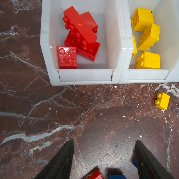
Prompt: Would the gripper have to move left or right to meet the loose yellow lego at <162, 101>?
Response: right

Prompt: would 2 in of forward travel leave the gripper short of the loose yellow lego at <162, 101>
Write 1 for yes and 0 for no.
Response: 1

